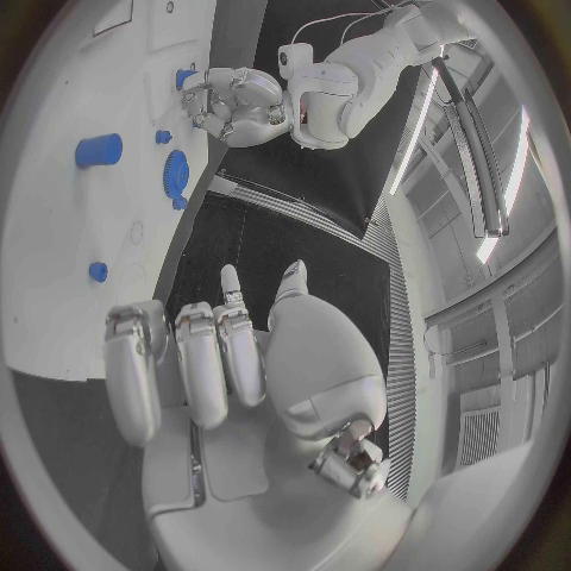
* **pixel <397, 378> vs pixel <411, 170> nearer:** Pixel <397, 378>.
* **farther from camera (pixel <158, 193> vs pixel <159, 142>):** Pixel <158, 193>.
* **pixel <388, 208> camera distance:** 176 centimeters.
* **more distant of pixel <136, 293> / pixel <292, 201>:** Pixel <292, 201>.
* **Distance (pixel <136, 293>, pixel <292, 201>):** 107 centimeters.
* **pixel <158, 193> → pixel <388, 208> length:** 237 centimeters.
